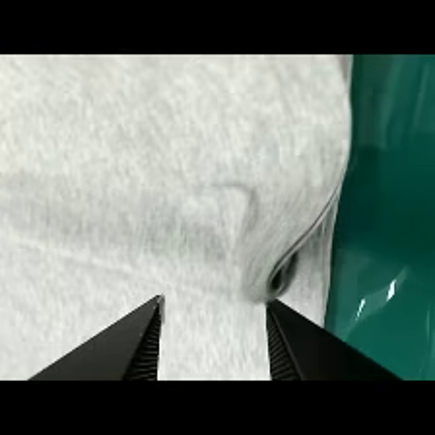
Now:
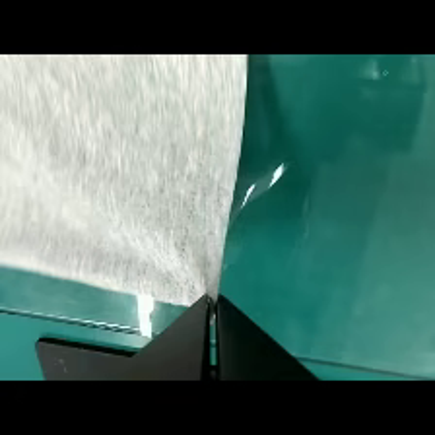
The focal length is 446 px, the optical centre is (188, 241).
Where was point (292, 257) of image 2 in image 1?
out of view
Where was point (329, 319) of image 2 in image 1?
out of view
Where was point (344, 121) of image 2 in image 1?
out of view
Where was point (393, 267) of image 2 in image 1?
out of view
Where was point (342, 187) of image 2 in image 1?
out of view
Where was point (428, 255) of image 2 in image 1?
out of view
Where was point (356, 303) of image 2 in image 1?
out of view
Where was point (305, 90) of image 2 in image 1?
out of view
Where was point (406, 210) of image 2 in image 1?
out of view
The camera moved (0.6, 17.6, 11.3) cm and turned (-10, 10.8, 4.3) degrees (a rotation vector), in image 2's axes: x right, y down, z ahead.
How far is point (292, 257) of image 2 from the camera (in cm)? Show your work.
Same point in image 1: out of view, so can't triangulate
Estimated depth ≈ 21.1 cm
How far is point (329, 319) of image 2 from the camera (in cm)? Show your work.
Same point in image 1: out of view, so can't triangulate
Estimated depth ≈ 22.9 cm
